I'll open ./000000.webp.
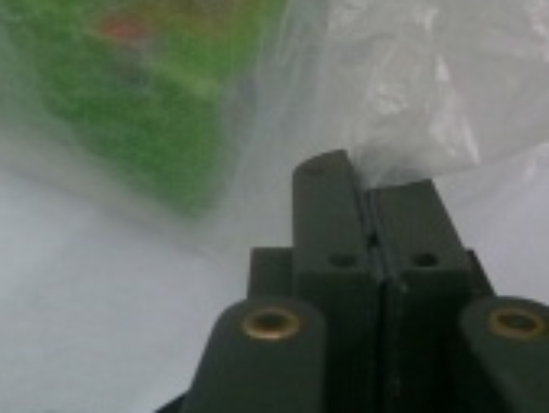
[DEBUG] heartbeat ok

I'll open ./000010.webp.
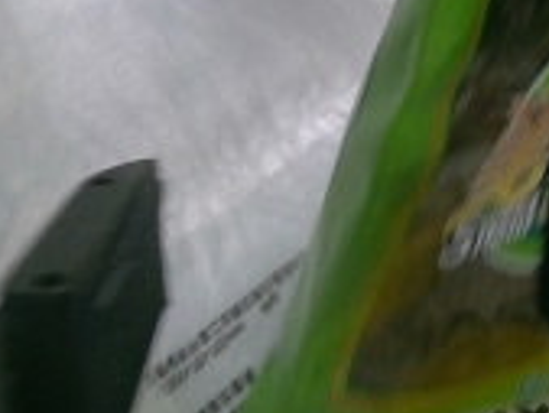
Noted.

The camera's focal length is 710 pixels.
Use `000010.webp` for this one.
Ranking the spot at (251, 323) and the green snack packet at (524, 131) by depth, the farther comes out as the spot at (251, 323).
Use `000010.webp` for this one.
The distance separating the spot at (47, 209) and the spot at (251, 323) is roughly 6 cm.
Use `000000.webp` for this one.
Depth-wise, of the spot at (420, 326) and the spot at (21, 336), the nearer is the spot at (420, 326).
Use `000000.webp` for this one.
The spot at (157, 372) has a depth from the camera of 15 cm.
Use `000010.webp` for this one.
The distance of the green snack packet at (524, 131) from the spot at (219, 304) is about 9 cm.
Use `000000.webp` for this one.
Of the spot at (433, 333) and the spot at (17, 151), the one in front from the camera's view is the spot at (433, 333).
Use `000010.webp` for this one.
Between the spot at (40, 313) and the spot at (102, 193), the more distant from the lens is the spot at (102, 193).
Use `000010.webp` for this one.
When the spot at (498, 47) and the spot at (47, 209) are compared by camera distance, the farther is the spot at (47, 209).
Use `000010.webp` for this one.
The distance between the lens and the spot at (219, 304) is 18 cm.
